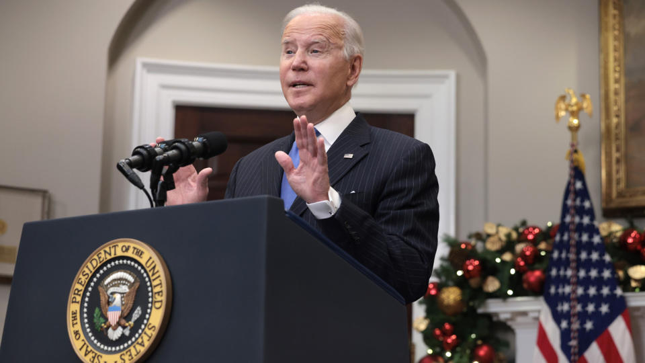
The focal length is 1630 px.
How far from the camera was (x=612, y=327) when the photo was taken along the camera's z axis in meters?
7.71

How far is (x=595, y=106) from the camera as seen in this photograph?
30.8 feet

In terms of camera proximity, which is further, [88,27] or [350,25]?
[88,27]

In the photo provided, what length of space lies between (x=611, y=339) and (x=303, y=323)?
18.1 feet

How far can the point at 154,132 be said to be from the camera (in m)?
9.45

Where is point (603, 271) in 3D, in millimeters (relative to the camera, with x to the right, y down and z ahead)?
(1363, 435, 7906)

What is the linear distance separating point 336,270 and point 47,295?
50 cm

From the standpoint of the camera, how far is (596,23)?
31.7 ft

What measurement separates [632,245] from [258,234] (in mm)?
5773

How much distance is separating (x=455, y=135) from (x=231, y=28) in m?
1.51

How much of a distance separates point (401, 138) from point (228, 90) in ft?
19.4

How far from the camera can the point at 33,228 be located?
2.86 meters

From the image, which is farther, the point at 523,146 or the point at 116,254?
the point at 523,146

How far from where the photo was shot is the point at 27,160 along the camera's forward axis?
29.0ft

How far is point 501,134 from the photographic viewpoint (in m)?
9.52

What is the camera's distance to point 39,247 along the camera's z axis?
9.18ft

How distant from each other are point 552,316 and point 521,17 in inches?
94.0

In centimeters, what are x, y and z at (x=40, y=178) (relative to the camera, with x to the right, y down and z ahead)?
(-153, -2, 883)

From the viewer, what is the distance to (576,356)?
7844mm

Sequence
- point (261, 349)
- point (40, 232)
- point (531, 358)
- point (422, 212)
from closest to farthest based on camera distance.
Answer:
1. point (261, 349)
2. point (40, 232)
3. point (422, 212)
4. point (531, 358)

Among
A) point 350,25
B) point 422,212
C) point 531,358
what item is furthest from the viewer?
point 531,358

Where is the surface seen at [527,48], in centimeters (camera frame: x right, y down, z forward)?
(122, -79, 969)

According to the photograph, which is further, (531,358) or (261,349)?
(531,358)
